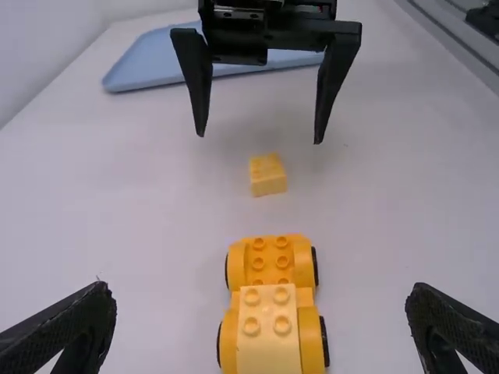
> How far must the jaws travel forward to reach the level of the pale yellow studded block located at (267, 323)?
approx. 4.2cm
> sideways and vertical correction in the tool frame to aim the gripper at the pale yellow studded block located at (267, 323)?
0.6cm right / 6.1cm down
